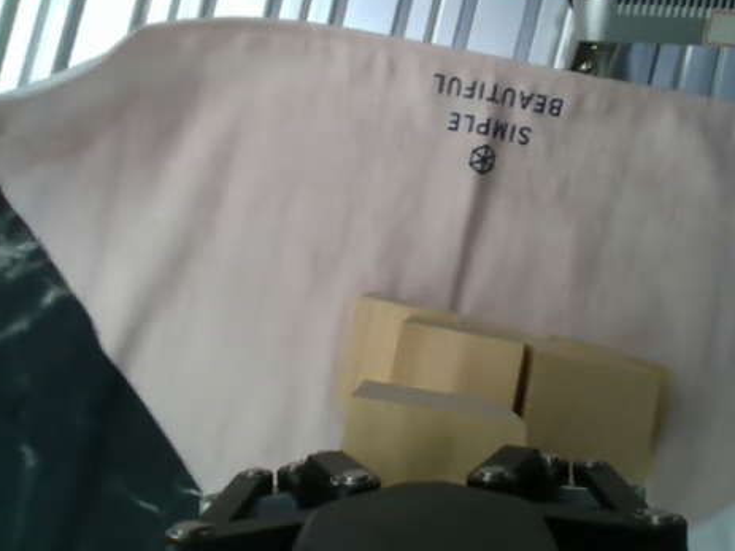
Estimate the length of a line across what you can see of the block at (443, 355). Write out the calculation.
Real size: about 5.8 cm
Opposite edges: (398, 346), (520, 372)
Size in the image = sqrt((520 - 398)^2 + (372 - 346)^2) = 125 px
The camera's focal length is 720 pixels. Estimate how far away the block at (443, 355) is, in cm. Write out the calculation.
Depth = focal length * real size / size in the image = 720 * 5.8 / 125 = 33.4 cm
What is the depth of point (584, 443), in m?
0.330
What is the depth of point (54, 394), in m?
0.438
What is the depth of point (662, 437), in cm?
44.8
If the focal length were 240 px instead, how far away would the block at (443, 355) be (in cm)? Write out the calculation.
Depth = focal length * real size / size in the image = 240 * 5.8 / 125 = 11.1 cm
